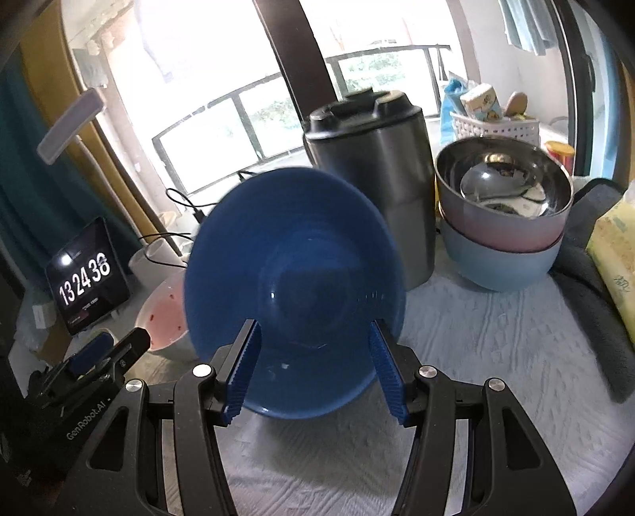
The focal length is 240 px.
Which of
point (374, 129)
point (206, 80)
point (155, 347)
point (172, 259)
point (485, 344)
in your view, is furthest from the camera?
point (206, 80)

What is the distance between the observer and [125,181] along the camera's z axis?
0.320 metres

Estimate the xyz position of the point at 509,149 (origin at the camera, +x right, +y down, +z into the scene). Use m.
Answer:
(0.164, -0.093, 0.140)

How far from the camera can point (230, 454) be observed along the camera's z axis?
142mm

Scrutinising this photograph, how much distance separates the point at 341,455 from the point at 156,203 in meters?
2.165

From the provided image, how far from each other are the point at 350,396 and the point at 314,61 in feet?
1.387

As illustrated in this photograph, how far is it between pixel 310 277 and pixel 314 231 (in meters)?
0.039

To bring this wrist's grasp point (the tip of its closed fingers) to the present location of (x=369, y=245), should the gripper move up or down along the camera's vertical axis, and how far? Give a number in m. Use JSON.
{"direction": "up", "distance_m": 0.045}

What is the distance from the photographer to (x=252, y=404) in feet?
0.461

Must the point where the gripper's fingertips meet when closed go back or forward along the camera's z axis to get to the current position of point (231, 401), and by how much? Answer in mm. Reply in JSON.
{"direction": "back", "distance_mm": 59}

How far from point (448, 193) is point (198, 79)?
1.942 metres

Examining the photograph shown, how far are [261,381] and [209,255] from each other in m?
0.108

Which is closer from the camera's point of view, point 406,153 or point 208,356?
point 406,153

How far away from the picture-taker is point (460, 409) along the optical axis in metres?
0.061

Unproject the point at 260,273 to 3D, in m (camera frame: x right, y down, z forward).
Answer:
(-0.047, 0.012, 0.211)

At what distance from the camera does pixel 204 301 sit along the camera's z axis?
18.8cm

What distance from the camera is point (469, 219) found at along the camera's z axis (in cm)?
13.5

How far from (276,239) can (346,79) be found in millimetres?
1780

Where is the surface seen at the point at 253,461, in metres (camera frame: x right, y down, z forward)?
(-0.046, 0.154, 0.135)

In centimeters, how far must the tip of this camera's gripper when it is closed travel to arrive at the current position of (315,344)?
6.6

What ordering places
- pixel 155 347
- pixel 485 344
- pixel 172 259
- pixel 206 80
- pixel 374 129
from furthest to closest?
pixel 206 80 > pixel 172 259 > pixel 155 347 > pixel 485 344 > pixel 374 129

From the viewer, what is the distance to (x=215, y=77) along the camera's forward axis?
1300 millimetres

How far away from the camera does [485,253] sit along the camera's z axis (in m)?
0.137

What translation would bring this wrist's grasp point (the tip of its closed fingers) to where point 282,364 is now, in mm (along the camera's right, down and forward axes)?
(-26, 45, 48)

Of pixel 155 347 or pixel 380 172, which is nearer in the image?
pixel 380 172

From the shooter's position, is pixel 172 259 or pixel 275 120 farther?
pixel 275 120

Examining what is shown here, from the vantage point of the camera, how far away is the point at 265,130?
1.632m
